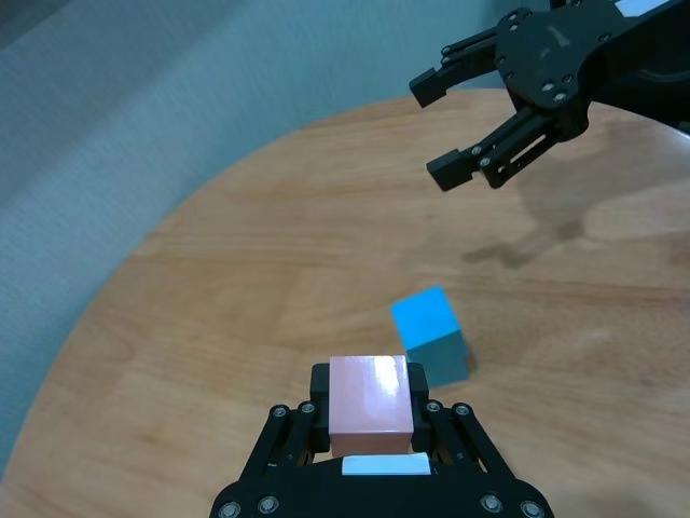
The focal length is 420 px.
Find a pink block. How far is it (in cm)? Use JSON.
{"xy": [370, 407], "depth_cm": 15.1}
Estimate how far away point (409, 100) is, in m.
0.458
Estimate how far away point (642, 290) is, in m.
0.248
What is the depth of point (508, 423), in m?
0.232
